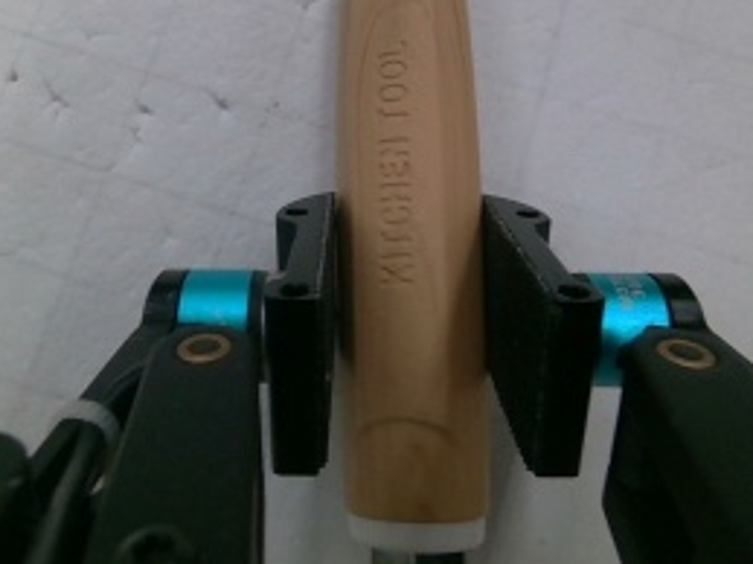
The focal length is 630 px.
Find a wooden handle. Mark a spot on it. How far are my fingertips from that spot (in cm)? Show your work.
Where the fingertips would meet: pixel (400, 259), depth: about 11.4 cm
Wooden handle: pixel (408, 126), depth: about 8.6 cm
Ahead = object depth - fingertip depth = 8.6 - 11.4 = -2.8 cm
Right of the fingertips: about -0.1 cm
Down from the fingertips: about -2.0 cm
Straight-line distance = sqrt(ahead^2 + right^2 + down^2) = sqrt((-2.8)^2 + (-0.1)^2 + (-2.0)^2) = 3.4 cm
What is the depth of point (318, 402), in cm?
7.1
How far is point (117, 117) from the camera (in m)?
0.115
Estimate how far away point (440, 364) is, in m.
0.078
